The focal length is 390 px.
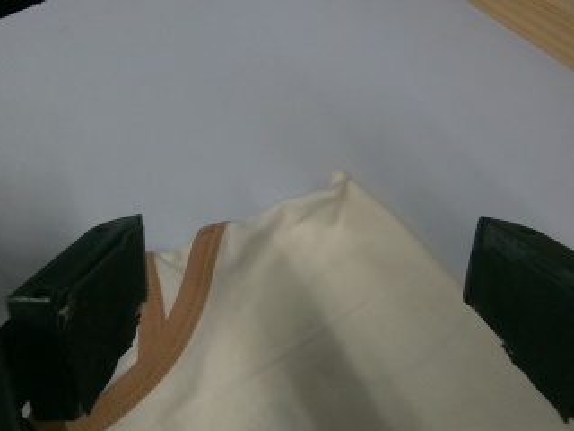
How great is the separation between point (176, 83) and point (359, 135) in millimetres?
119

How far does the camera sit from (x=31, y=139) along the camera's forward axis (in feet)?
0.746

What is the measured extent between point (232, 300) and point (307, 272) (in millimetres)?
35

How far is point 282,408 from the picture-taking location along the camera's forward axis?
0.478 ft

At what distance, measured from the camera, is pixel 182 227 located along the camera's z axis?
0.189 meters

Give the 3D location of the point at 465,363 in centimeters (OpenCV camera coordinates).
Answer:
(6.7, 5.5, 14.9)

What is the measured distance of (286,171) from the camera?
200mm

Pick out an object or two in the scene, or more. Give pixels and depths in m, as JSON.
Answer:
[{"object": "tan strip", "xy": [180, 315], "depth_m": 0.166}]

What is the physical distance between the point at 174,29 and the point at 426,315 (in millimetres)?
241

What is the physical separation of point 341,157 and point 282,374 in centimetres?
10.8

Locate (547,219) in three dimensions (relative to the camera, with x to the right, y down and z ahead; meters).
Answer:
(0.113, 0.002, 0.175)

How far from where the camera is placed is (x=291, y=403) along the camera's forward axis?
0.146 m

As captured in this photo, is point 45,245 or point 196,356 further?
point 45,245

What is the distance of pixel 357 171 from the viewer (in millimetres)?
196

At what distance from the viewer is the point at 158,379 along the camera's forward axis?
15.3cm

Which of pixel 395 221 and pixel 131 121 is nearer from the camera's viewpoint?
pixel 395 221

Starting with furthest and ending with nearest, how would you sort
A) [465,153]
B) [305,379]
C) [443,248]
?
1. [465,153]
2. [443,248]
3. [305,379]

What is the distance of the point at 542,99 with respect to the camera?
20.9 cm
